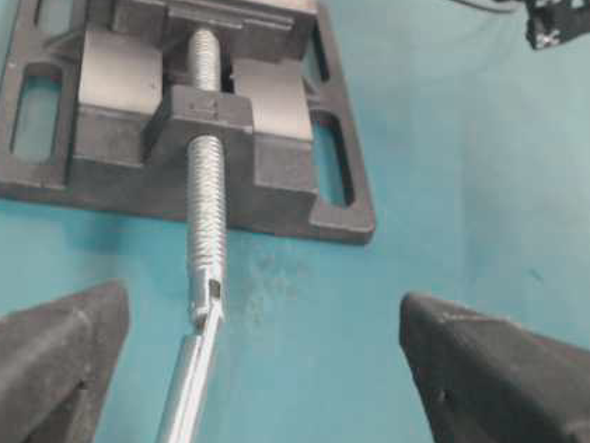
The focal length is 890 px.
Operator: Find the distance between the spot seen at x=527, y=199 and the camera. Answer in a sentence.
Robot: I'd estimate 47 centimetres.
Operator: If you stretched a string from the spot seen at x=527, y=199 straight to the spot at pixel x=70, y=194, how long would it be? Tell me briefly.
Robot: Straight line: 24 centimetres.
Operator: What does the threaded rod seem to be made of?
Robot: Shiny silver metal, probably steel.
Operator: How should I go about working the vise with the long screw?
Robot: Turn the hinged handle at the end of the screw to move the jaw, keeping fingers clear of the gap.
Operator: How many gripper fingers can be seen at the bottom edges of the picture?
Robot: There are two, one on the left and one on the right.
